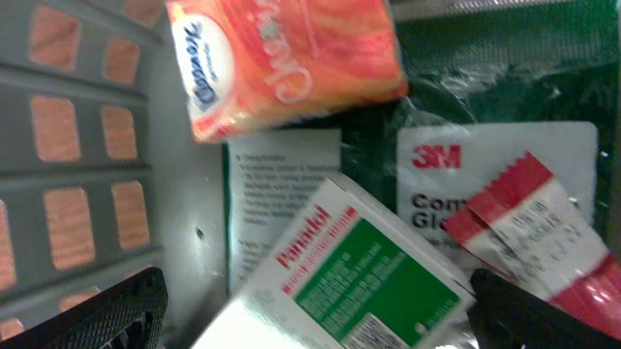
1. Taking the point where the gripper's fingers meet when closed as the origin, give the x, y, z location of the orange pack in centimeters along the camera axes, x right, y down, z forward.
(-0.8, -7.0, 0.4)
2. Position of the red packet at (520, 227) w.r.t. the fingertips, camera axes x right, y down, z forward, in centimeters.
(6.1, -1.8, -0.5)
